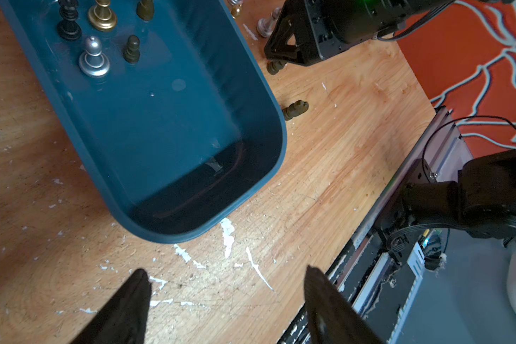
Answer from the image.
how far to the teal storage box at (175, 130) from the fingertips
16.8 centimetres in a straight line.
